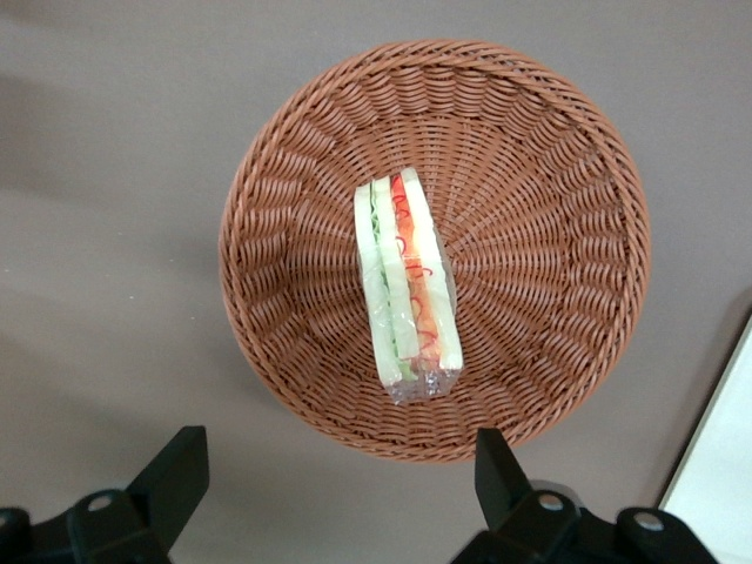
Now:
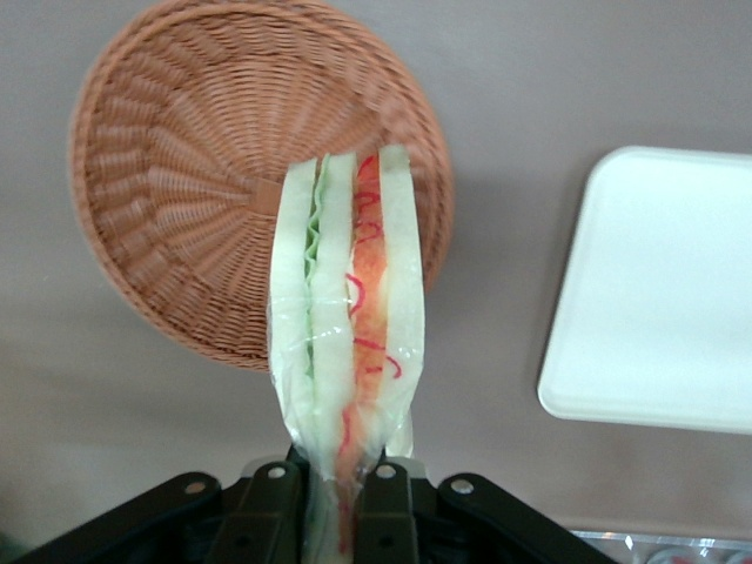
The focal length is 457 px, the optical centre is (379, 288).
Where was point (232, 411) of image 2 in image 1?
[294, 493]
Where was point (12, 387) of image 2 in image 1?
[37, 417]
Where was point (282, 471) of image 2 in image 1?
on the gripper
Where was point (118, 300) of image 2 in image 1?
[206, 339]
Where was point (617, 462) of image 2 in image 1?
out of view
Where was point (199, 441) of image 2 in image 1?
[242, 523]
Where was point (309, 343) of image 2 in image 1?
moved
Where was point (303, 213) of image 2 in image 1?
moved
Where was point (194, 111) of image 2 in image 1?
[371, 155]
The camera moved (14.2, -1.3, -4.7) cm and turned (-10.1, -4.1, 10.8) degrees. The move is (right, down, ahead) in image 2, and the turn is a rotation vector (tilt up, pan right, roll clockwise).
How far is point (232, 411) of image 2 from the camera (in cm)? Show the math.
Same point in image 1: (294, 493)
Lens distortion: small
With the camera's turn undone = (294, 493) rotated by (10.1, 4.1, -10.8) degrees = (361, 410)
Disparity in x = 361 − 232 = 129 px
Pixels from centre = 361 − 379 = -18 px
Depth = (focal length × move right − pixels from centre × move ahead) ÷ disparity = (457 × 14.2 − (-18) × (-4.7)) ÷ 129 = (6489.4 − 84.6) ÷ 129 = 6404.8 ÷ 129 = 49.6 cm
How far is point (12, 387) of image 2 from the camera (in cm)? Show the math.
Same point in image 1: (37, 417)
Lens distortion: small
With the camera's turn undone = (37, 417) rotated by (10.1, 4.1, -10.8) degrees = (118, 383)
Disparity in x = 118 − 12 = 106 px
Pixels from centre = 118 − 379 = -261 px
Depth = (focal length × move right − pixels from centre × move ahead) ÷ disparity = (457 × 14.2 − (-261) × (-4.7)) ÷ 106 = (6489.4 − 1226.7) ÷ 106 = 5262.7 ÷ 106 = 49.6 cm
